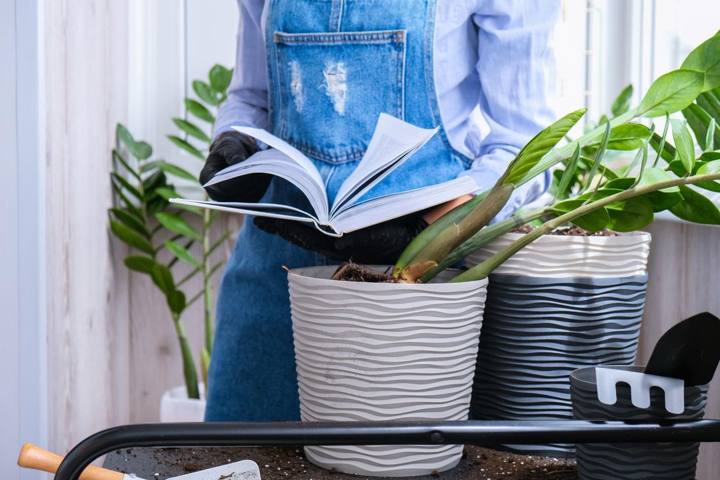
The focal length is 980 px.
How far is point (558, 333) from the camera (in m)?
0.981
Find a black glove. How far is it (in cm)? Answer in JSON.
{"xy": [353, 242], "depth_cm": 102.8}
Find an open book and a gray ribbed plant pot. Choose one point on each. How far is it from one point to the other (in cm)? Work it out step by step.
Open book: pixel (356, 185), depth ≈ 93.9 cm
Gray ribbed plant pot: pixel (551, 344), depth ≈ 98.4 cm
Difference in the image plane ≈ 25.1 cm
Depth difference = 98.4 - 93.9 = 4.5 cm
Total distance = sqrt(difference in the image plane^2 + depth difference^2) = sqrt(25.1^2 + 4.5^2) = 25.5 cm
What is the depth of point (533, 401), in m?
0.998
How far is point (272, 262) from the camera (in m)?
1.252
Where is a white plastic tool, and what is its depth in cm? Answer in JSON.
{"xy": [640, 388], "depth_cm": 83.7}
